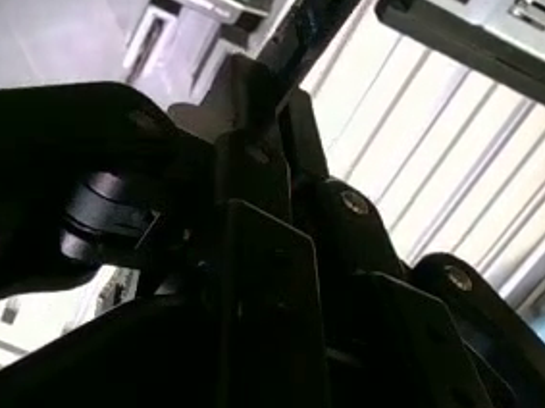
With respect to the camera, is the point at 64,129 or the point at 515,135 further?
the point at 515,135

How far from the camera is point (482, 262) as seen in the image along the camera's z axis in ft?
1.474

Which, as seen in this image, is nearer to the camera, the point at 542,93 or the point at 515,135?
the point at 542,93

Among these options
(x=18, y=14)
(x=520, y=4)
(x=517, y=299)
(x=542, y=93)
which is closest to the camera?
(x=520, y=4)

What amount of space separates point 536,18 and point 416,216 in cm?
24.7

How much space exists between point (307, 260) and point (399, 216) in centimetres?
34.4

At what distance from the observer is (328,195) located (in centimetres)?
12.5

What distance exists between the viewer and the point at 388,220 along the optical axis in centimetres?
43.5

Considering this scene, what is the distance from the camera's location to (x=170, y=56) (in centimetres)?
37.1

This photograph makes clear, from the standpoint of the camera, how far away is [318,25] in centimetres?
14.7

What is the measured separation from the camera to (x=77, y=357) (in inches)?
2.97

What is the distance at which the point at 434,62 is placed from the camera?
1.246ft

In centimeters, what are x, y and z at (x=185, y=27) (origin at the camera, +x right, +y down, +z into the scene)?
(-4.2, -8.5, 36.1)

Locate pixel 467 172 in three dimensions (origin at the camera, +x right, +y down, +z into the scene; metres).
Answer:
(0.104, -0.018, 0.415)

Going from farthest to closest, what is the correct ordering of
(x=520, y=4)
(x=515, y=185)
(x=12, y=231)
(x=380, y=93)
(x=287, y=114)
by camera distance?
1. (x=515, y=185)
2. (x=380, y=93)
3. (x=520, y=4)
4. (x=287, y=114)
5. (x=12, y=231)

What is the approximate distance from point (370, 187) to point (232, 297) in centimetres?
34.6

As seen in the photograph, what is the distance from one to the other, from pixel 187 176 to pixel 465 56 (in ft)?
0.485

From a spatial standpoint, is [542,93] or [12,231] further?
[542,93]

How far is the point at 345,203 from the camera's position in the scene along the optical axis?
12.3cm

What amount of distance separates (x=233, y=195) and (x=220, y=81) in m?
0.053

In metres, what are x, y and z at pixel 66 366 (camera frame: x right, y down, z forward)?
(-0.020, 0.016, 0.074)

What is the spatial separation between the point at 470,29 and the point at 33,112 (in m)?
0.151

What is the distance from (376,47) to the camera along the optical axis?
375 mm
